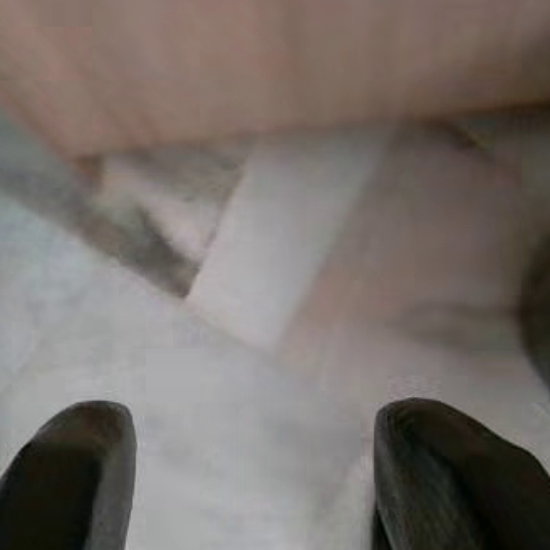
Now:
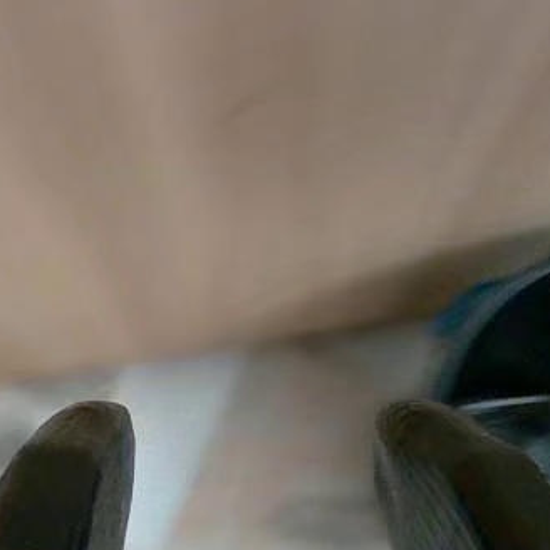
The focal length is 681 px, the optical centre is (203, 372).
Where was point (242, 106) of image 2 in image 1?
out of view
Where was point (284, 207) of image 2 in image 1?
out of view
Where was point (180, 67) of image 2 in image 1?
out of view
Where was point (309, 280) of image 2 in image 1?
[495, 3]
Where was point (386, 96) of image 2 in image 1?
out of view
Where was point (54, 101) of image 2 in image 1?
out of view
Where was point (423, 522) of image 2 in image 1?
on the gripper
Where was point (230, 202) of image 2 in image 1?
out of view
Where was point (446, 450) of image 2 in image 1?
on the gripper
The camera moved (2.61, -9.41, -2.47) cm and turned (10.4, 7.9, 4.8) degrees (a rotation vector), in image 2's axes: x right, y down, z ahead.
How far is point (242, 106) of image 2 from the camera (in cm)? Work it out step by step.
Same point in image 1: out of view, so can't triangulate
Depth by eye ≈ 29.0 cm
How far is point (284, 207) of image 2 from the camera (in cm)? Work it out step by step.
Same point in image 1: out of view, so can't triangulate
Depth by eye ≈ 38.5 cm
